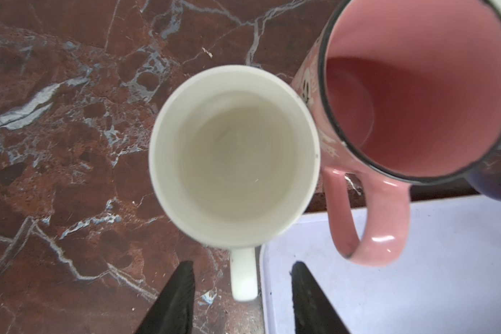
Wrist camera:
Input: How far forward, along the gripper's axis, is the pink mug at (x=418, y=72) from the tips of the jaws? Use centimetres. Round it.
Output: ~9 cm
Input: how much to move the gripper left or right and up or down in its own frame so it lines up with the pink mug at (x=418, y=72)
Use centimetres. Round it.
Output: 11 cm right, 5 cm up
